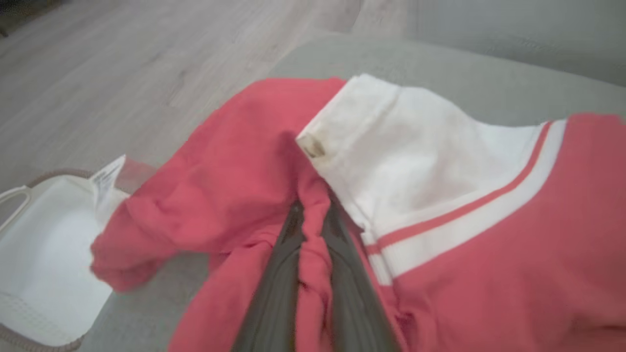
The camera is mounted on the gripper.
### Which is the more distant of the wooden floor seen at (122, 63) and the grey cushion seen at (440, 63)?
the wooden floor

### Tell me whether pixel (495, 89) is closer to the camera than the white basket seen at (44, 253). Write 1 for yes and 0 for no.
1

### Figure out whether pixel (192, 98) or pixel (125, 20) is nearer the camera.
pixel (192, 98)

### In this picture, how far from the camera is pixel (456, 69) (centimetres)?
roughly 18.8cm

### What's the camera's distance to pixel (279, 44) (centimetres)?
roughly 85.7cm

